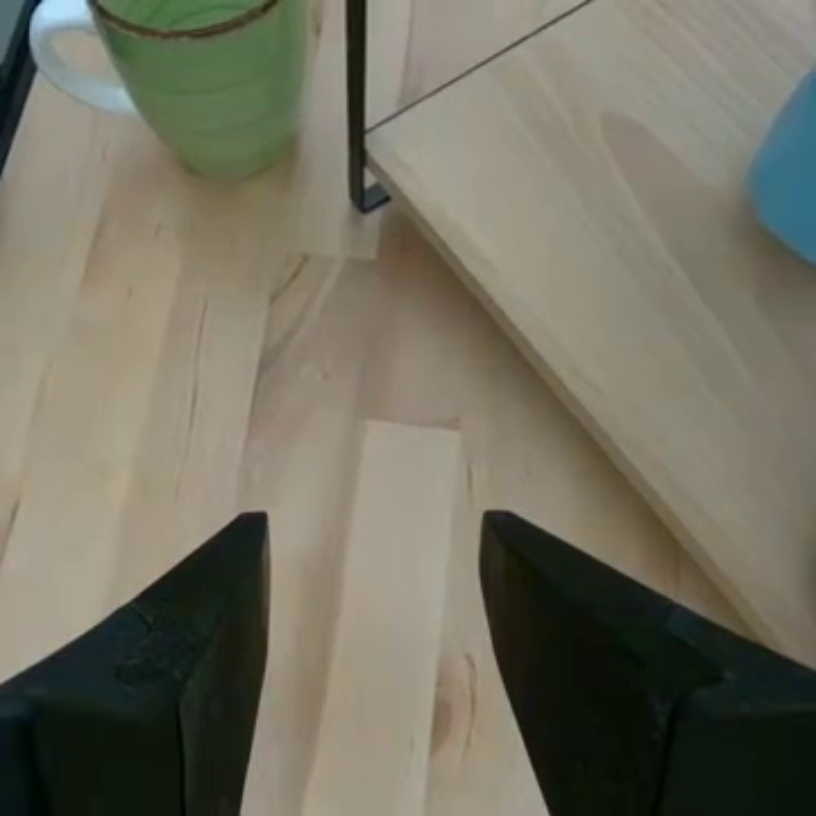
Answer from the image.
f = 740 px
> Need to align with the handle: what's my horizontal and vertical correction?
left by 12.0 centimeters / up by 8.0 centimeters
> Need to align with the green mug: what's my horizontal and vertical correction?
left by 5.1 centimeters / up by 8.5 centimeters
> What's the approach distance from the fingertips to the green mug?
20.9 centimeters
